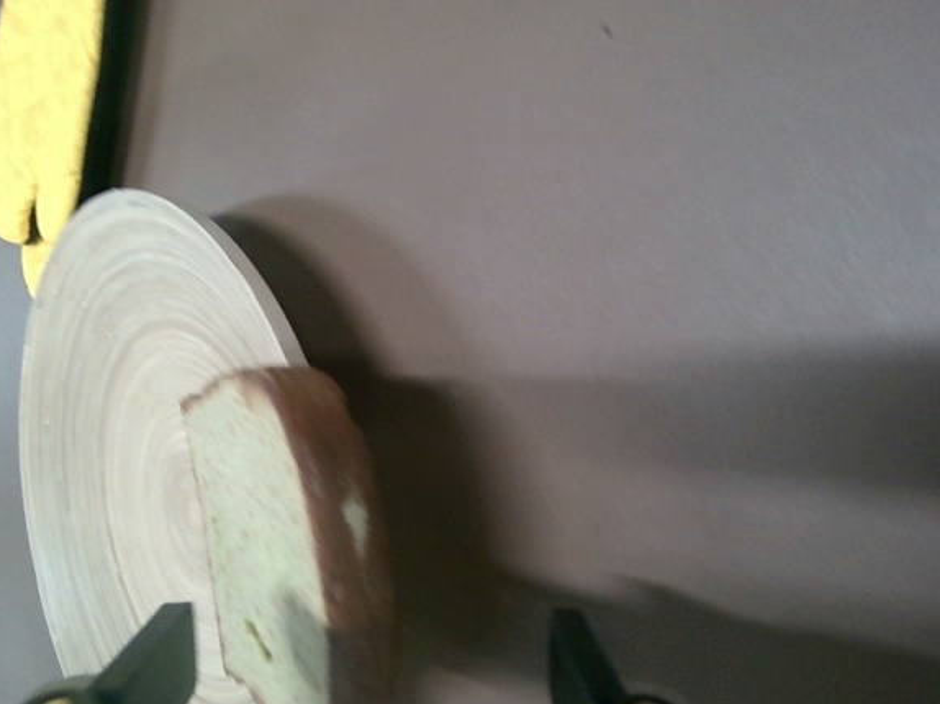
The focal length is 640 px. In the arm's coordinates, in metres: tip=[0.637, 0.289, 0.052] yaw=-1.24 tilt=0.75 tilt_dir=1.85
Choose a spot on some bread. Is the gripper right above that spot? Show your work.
Bread: pixel (293, 549)
Spot straight below the gripper: (378, 626)
Offset right in the picture ≈ -0.015 m
Offset up in the picture ≈ 0.021 m
Picture right, in the arm's axes = (cos(yaw), sin(yaw)) = (cos(-1.24), sin(-1.24)) = (0.325, -0.946)
Picture up, in the arm's axes = (-sin(yaw), cos(yaw)) = (0.946, 0.325)
Move = offset right · picture right + offset up · picture up = -0.015 · (0.325, -0.946) + 0.021 · (0.946, 0.325) = (0.015, 0.021) m
Target = tip + move = (0.637, 0.289) + (0.015, 0.021) = (0.652, 0.310) m
Distance to move = √(0.015² + 0.021²) = 0.026 m
Lined up (within 0.02 m)? 0.026 ≥ 0.02, so no
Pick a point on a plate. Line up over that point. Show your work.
Plate: pixel (97, 442)
Spot straight below the gripper: (378, 626)
Offset right in the picture ≈ -0.271 m
Offset up in the picture ≈ 0.018 m
Picture right, in the arm's axes = (cos(yaw), sin(yaw)) = (cos(-1.24), sin(-1.24)) = (0.325, -0.946)
Picture up, in the arm's axes = (-sin(yaw), cos(yaw)) = (0.946, 0.325)
Move = offset right · picture right + offset up · picture up = -0.271 · (0.325, -0.946) + 0.018 · (0.946, 0.325) = (-0.071, 0.262) m
Target = tip + move = (0.637, 0.289) + (-0.071, 0.262) = (0.566, 0.551) m
Distance to move = √((-0.071)² + 0.262²) = 0.271 m
Already lined up (within 0.02 m)? 0.271 ≥ 0.02, so no
